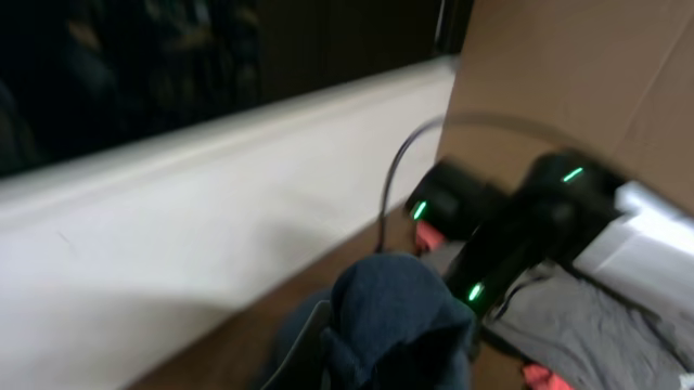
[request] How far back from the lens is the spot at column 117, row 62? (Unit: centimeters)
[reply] The camera is 40.8 cm from the spot at column 117, row 62.
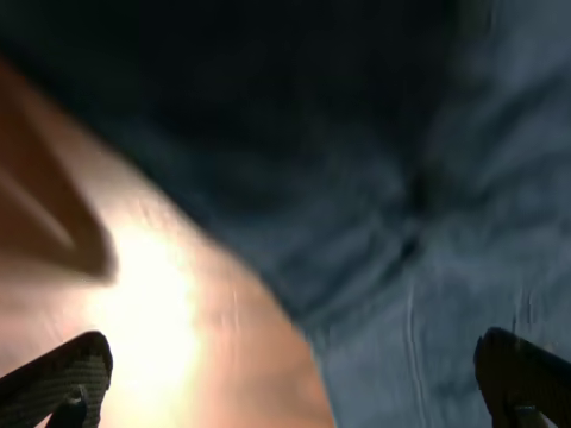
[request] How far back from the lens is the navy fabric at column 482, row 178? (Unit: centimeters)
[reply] The camera is 14.3 cm from the navy fabric at column 482, row 178.
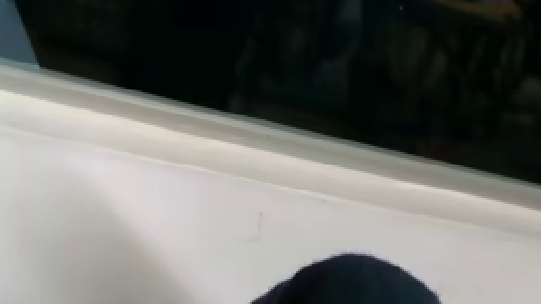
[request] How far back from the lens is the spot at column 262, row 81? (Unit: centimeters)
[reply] The camera is 50.9 cm from the spot at column 262, row 81.
